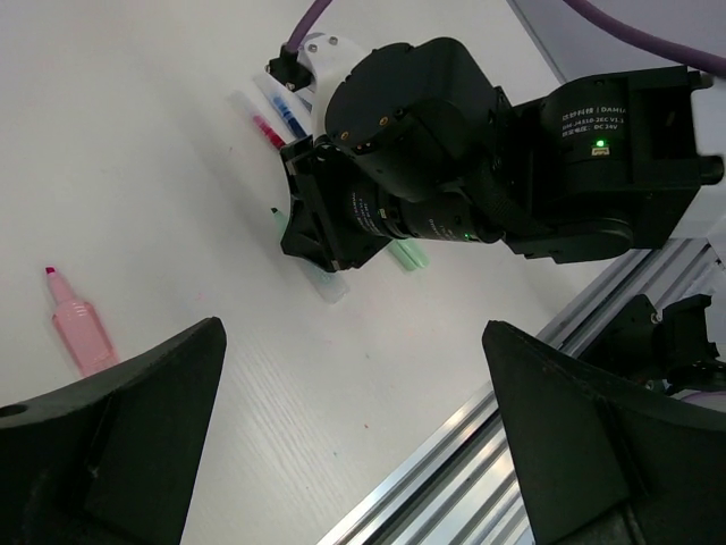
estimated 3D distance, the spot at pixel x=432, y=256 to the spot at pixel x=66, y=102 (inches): 14
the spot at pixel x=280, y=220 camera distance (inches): 16
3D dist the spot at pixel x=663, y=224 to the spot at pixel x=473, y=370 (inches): 11
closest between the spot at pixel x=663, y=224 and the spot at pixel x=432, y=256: spot at pixel x=663, y=224
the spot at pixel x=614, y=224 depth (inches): 8
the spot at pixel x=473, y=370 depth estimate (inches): 18
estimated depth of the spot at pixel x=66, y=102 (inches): 14
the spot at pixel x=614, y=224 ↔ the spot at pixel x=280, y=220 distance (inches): 11
